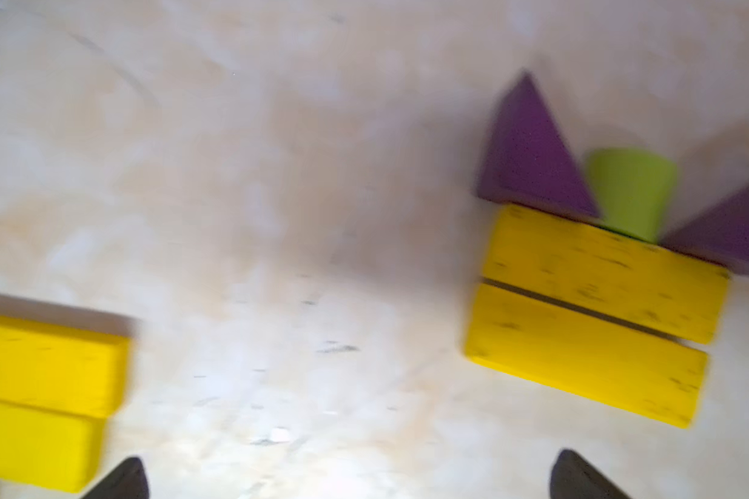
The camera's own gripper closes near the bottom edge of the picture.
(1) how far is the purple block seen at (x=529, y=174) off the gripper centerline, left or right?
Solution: right 7.0 centimeters
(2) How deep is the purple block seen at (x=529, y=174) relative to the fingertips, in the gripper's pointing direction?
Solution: 8.7 centimeters
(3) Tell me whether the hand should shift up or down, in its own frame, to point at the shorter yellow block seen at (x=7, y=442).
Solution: down
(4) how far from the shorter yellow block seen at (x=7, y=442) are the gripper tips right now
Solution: 16.0 centimeters
